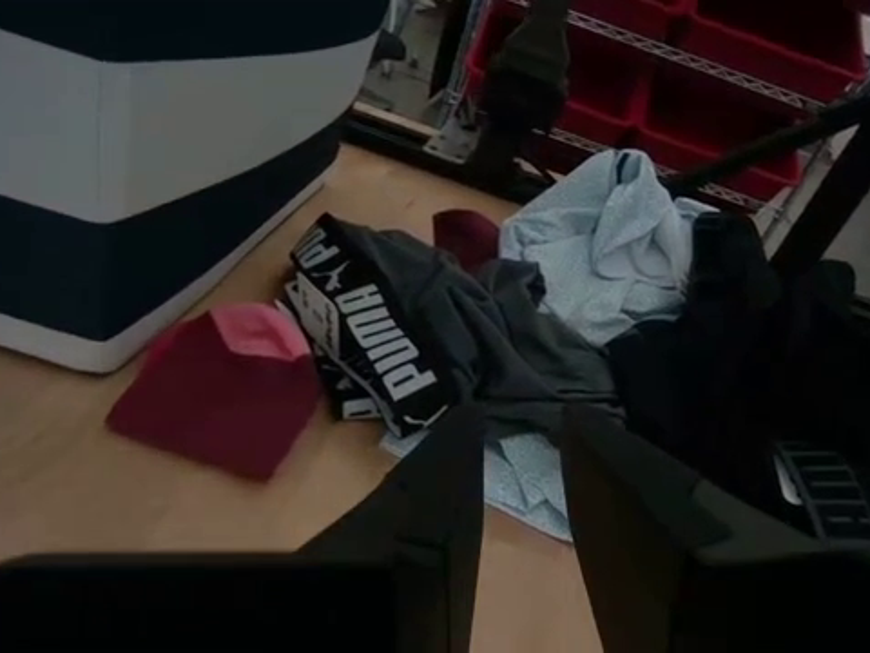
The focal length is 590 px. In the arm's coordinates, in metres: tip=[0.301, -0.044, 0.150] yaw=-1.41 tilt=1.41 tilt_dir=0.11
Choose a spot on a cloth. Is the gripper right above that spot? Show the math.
Cloth: pixel (225, 361)
Where the gripper would land: below the picture
Error right in the picture ≈ -0.097 m
Error up in the picture ≈ 0.165 m
Picture right, in the arm's axes = (cos(yaw), sin(yaw)) = (cos(-1.41), sin(-1.41)) = (0.160, -0.987)
Picture up, in the arm's axes = (-sin(yaw), cos(yaw)) = (0.987, 0.160)
Move = error right × picture right + error up × picture up = -0.097 × (0.160, -0.987) + 0.165 × (0.987, 0.160) = (0.147, 0.122) m
Goal = tip + move = (0.301, -0.044) + (0.147, 0.122) = (0.448, 0.078) m
Length of the move = √(0.147² + 0.122²) = 0.191 m
Lined up (within 0.02 m)? 0.191 ≥ 0.02, so no
